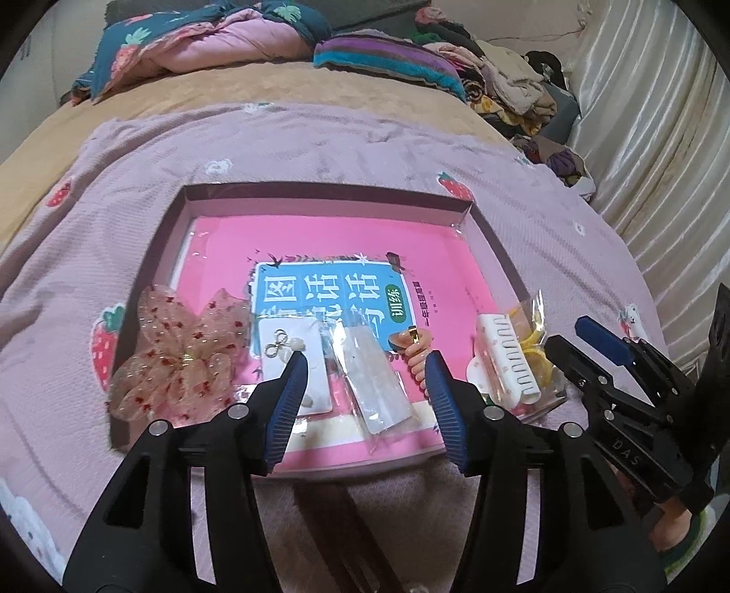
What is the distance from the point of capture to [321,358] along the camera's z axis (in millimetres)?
172

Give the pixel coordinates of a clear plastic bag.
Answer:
[374,383]

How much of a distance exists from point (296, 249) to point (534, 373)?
0.717 ft

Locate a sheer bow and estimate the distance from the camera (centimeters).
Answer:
(178, 351), 13.6 centimeters

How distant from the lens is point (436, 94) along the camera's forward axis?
2.601 feet

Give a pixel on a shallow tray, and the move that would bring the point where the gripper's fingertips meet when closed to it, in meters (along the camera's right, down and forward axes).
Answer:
(320, 192), offset (-0.041, -0.127, 0.119)

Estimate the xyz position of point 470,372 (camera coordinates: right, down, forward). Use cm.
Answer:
(8.0, 6.2, 19.7)

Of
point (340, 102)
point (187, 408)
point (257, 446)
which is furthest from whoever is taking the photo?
point (340, 102)

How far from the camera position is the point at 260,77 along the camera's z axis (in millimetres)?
595

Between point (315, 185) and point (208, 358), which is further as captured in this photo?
point (315, 185)

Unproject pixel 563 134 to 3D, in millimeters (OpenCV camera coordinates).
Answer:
(1271, -996, 1250)

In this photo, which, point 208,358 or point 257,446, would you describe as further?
point 208,358

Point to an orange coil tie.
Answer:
(415,347)

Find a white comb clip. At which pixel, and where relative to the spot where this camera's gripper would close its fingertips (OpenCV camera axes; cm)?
[507, 356], offset (9.8, 1.0, 4.2)

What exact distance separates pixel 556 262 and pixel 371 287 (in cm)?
26.8

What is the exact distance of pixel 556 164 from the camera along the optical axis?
111.6cm

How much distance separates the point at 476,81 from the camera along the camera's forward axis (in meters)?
1.115

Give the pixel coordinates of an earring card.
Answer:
[292, 347]

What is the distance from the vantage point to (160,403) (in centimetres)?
11.8

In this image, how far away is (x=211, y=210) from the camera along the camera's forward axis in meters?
0.232

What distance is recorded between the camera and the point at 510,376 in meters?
0.162

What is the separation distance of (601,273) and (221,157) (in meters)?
0.568

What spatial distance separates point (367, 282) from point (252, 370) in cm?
11.1
